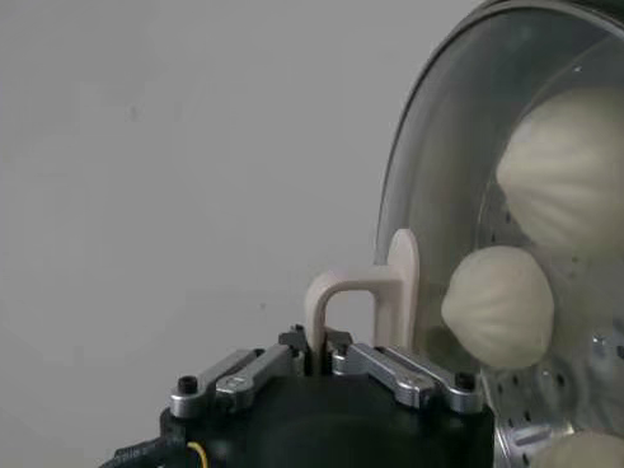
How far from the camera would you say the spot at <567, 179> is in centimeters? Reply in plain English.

The spot at <567, 179> sits 17.6 centimetres from the camera.

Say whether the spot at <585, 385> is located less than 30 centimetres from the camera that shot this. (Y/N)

Y.

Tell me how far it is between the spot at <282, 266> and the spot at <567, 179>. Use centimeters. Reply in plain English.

The 3D distance between the spot at <282, 266> and the spot at <567, 179> comes to 35.0 centimetres.

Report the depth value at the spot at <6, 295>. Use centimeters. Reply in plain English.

The spot at <6, 295> sits 47.3 centimetres from the camera.

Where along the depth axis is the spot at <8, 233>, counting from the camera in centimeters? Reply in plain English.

The spot at <8, 233> is at a depth of 46.5 centimetres.

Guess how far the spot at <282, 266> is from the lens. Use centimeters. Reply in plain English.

The z-distance from the camera to the spot at <282, 266> is 49.1 centimetres.

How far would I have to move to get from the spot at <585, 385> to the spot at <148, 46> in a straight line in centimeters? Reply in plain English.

The spot at <148, 46> lies at a distance from the spot at <585, 385> of about 48.7 centimetres.

